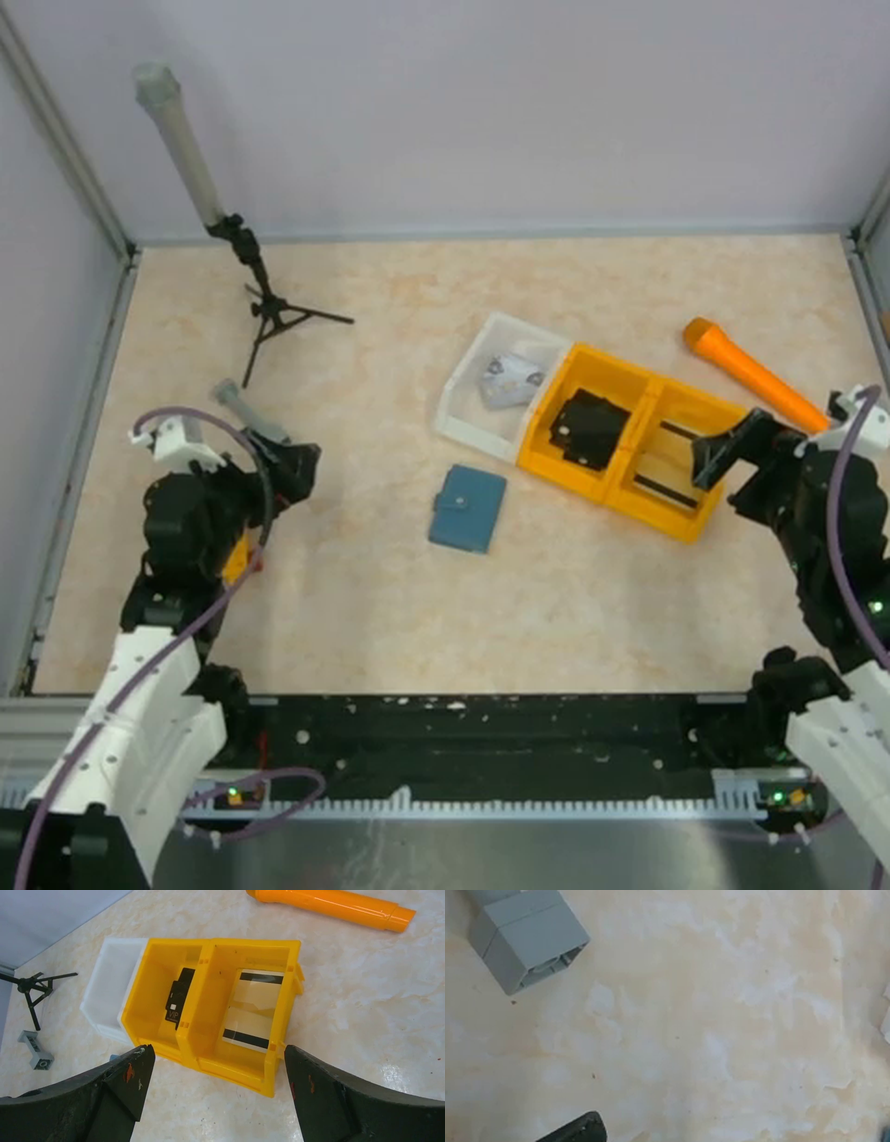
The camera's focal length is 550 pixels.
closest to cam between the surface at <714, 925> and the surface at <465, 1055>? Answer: The surface at <465, 1055>.
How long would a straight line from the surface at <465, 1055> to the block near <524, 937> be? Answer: 5.4 cm.
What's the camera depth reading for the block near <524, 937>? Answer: 22.9 cm.
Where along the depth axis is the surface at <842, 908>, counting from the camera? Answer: 38.1 cm.
